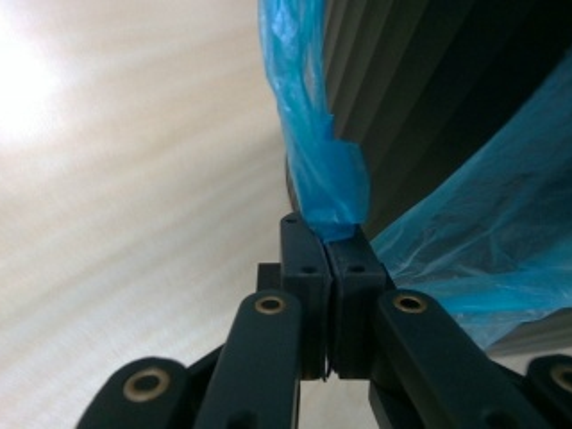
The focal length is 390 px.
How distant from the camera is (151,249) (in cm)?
18.6

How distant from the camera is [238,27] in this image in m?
0.278

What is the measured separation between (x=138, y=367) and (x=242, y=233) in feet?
0.459

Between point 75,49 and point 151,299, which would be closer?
point 151,299

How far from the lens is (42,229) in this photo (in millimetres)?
181

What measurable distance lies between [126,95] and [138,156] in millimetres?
46

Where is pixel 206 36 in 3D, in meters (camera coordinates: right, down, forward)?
(-0.055, -0.123, 0.267)

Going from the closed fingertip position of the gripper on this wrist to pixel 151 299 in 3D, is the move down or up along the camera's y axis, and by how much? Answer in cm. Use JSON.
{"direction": "down", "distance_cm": 3.1}

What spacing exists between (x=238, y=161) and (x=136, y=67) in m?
0.094

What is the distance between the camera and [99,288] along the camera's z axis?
0.566 ft

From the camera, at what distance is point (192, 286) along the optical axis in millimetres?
181

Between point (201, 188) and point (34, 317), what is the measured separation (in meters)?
0.095

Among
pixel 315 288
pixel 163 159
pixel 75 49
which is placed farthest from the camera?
pixel 75 49

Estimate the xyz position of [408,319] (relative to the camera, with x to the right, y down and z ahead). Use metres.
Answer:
(0.021, 0.018, 0.068)

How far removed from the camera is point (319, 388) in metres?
0.169

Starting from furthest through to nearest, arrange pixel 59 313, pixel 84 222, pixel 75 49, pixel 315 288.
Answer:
pixel 75 49, pixel 84 222, pixel 59 313, pixel 315 288

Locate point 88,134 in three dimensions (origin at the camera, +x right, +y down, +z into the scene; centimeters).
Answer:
(-10.8, -4.3, 21.1)

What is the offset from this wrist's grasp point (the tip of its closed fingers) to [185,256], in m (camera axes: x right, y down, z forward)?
(-0.058, 0.013, 0.074)

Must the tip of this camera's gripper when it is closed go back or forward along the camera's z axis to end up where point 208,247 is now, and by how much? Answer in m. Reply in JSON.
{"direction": "forward", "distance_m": 0.078}

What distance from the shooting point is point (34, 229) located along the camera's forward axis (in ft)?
0.590

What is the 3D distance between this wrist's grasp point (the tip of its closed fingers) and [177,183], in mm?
117

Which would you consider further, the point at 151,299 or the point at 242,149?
the point at 242,149

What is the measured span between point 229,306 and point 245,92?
0.457ft

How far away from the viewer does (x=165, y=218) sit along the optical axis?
0.195 m

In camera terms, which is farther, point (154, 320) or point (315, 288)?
point (154, 320)

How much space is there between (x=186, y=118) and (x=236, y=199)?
0.062 meters

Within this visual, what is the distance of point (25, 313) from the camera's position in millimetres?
162
